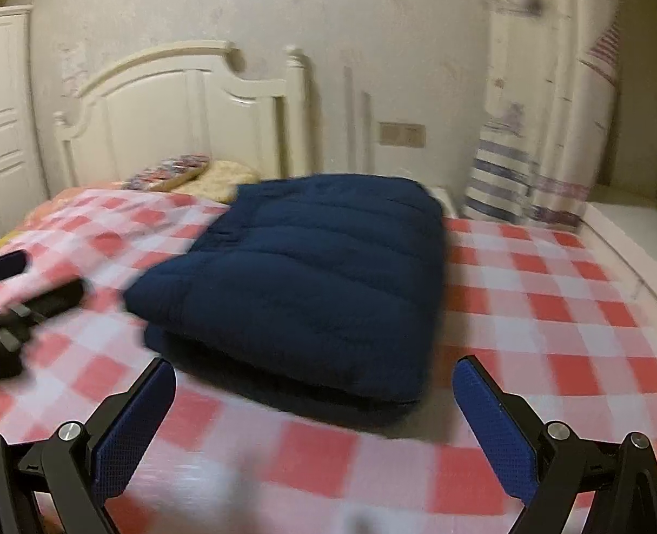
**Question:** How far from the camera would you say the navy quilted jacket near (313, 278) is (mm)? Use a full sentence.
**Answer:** The navy quilted jacket near (313, 278) has a depth from the camera of 246 mm.

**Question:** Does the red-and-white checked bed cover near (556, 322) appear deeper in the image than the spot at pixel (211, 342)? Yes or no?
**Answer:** Yes

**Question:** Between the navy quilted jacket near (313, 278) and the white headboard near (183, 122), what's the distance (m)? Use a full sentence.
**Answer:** A string stretched from the navy quilted jacket near (313, 278) to the white headboard near (183, 122) would measure 1.28 m.

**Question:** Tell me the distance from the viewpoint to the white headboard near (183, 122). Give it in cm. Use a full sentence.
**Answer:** From the lens, the white headboard near (183, 122) is about 120 cm away.

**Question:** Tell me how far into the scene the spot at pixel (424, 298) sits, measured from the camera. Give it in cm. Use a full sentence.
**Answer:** The distance from the camera to the spot at pixel (424, 298) is 26 cm.

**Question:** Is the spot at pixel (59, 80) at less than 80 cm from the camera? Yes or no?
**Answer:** No

